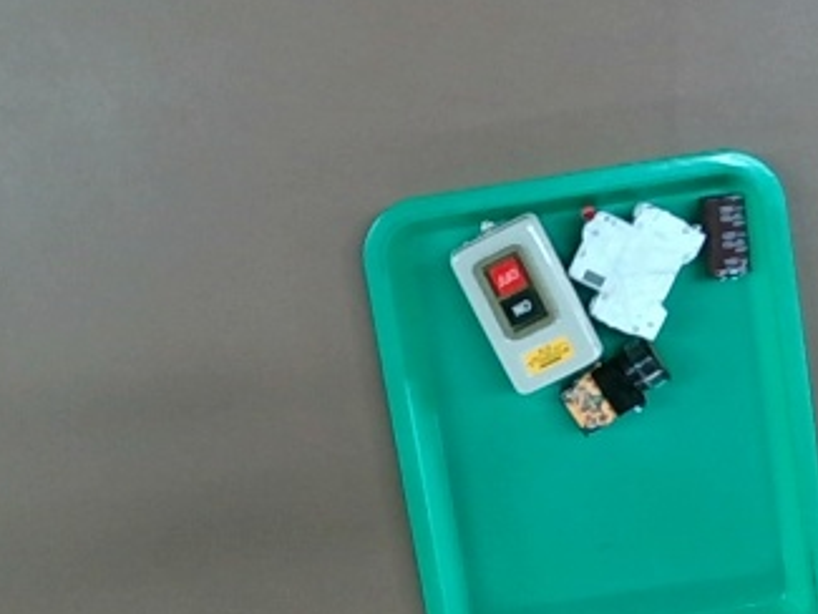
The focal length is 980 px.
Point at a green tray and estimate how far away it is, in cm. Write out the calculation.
Pixel: (630, 549)
Edge pixels: (398, 456), (809, 394)
Apparent size = sqrt((809 - 398)^2 + (456 - 394)^2) = 416 px
Actual size ≈ 26.5 cm
Distance from the camera = focal length * actual size / apparent size = 980 * 26.5 / 416 = 62.4 cm
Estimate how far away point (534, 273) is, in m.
0.59
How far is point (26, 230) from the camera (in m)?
0.64
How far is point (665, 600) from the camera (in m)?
0.66
